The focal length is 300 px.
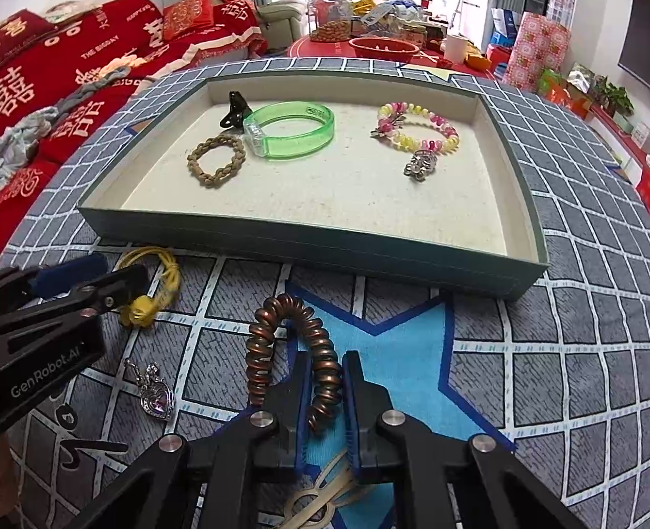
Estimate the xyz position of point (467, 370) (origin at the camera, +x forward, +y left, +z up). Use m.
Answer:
(0.122, -0.067, -0.049)

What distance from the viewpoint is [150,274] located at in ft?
0.526

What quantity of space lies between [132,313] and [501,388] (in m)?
0.190

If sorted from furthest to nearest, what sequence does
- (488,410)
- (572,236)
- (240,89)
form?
(240,89) > (572,236) > (488,410)

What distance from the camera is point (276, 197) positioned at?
0.186 m

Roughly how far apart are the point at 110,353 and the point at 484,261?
199mm

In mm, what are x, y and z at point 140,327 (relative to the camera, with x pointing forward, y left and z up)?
(140, 102, -33)

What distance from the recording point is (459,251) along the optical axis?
0.391ft

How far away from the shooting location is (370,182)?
0.192 meters

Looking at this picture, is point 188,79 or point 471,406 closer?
point 471,406

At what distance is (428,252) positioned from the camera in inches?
4.89

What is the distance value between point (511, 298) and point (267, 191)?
16.2 cm

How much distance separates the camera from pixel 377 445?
6.4 centimetres

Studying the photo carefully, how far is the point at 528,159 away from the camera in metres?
0.224

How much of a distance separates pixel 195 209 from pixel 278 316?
0.107m

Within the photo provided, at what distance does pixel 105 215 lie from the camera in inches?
6.05

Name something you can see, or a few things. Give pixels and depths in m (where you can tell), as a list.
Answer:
- heart charm (154, 400): 0.114 m
- grey checked cloth (575, 368): 0.116 m
- teal tray (283, 236): 0.138 m
- copper coil bracelet (283, 338)
- brown braided bracelet (216, 159)
- green bangle (294, 130)

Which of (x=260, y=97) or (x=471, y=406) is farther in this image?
(x=260, y=97)
